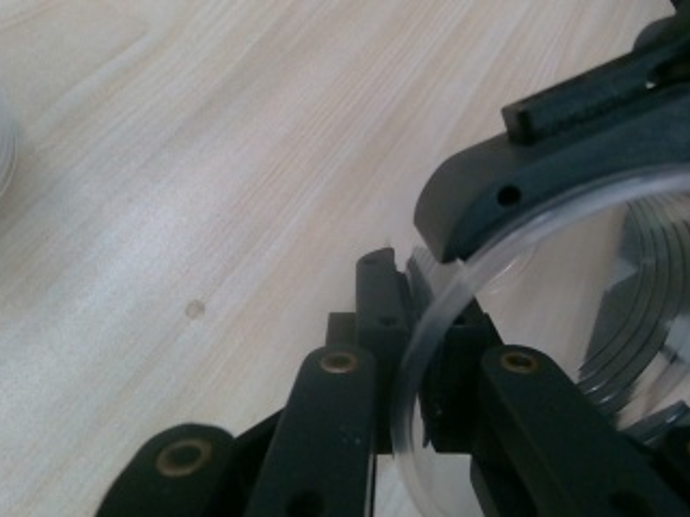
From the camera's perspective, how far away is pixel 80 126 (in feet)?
0.531

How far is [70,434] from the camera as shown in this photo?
5.30 inches

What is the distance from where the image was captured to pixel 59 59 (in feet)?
0.546

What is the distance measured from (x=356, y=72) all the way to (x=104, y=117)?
10.7 centimetres

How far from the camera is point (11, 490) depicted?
12.6 centimetres

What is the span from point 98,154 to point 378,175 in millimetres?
106

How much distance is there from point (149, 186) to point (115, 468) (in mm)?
90

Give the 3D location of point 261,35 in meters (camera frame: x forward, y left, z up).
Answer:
(0.200, 0.035, 0.095)

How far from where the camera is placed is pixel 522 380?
0.064m

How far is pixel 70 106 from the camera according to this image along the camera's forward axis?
0.163 m

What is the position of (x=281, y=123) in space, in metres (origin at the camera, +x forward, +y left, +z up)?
(0.190, 0.026, 0.055)

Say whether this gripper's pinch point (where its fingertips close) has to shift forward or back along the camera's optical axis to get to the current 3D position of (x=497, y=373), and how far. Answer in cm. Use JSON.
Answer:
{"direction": "back", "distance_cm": 4.7}

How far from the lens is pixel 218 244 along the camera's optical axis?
0.545 ft

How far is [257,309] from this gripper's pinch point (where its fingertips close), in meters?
0.068

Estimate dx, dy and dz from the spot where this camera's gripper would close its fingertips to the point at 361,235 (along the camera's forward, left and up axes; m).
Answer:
(0.074, 0.006, 0.017)

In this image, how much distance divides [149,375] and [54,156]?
0.079 meters

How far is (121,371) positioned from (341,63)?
15.5 centimetres

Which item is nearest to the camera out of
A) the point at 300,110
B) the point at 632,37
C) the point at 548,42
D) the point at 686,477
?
the point at 686,477

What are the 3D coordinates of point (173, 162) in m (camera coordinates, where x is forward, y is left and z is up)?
(0.170, 0.061, 0.034)

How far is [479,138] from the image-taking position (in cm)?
22.7

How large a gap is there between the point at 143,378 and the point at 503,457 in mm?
116

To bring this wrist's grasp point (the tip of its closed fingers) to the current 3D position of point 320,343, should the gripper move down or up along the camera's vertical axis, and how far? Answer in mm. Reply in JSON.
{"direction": "down", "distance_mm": 23}

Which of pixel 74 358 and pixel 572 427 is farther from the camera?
pixel 74 358

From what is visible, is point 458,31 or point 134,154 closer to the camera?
point 134,154

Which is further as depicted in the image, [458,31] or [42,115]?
[458,31]

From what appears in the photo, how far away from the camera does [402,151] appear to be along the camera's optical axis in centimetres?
20.8

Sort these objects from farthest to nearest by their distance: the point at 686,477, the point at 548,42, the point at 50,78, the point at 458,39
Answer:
the point at 548,42, the point at 458,39, the point at 50,78, the point at 686,477
